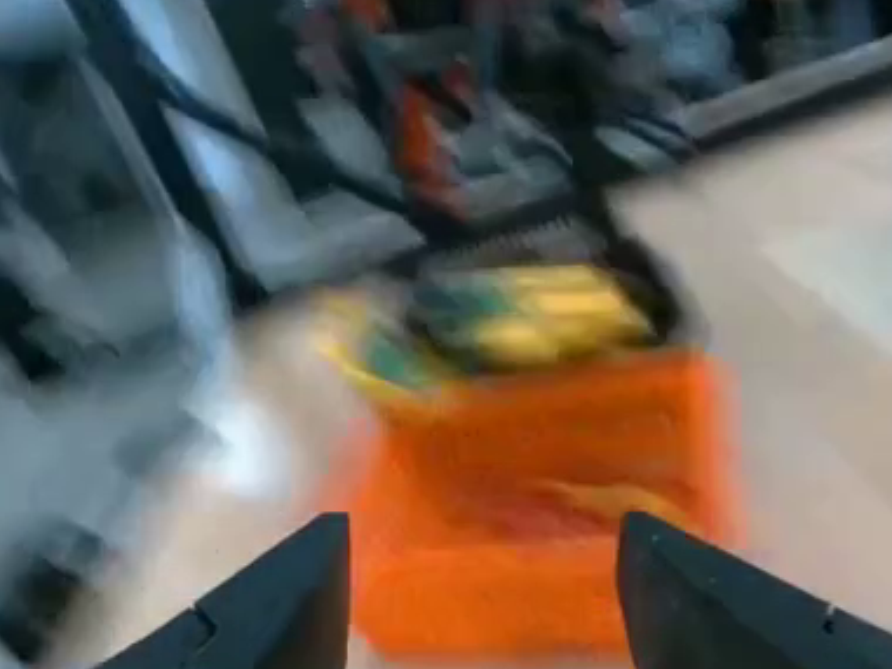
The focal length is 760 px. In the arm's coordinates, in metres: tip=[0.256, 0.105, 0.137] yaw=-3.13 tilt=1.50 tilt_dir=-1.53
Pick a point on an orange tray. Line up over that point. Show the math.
Orange tray: at (484, 559)
Spot straight below the gripper: below the picture
Offset right in the picture ≈ -0.022 m
Offset up in the picture ≈ 0.126 m
Picture right, in the arm's axes = (cos(yaw), sin(yaw)) = (cos(-3.13), sin(-3.13)) = (-1.000, -0.012)
Picture up, in the arm's axes = (-sin(yaw), cos(yaw)) = (0.012, -1.000)
Move = offset right * picture right + offset up * picture up = -0.022 * (-1.000, -0.012) + 0.126 * (0.012, -1.000) = (0.024, -0.126) m
Goal = tip + move = (0.256, 0.105) + (0.024, -0.126) = (0.280, -0.021) m
Length of the move = sqrt(0.024^2 + (-0.126)^2) = 0.128 m
Lined up to begin with (within 0.02 m)? 0.128 >= 0.02, so no
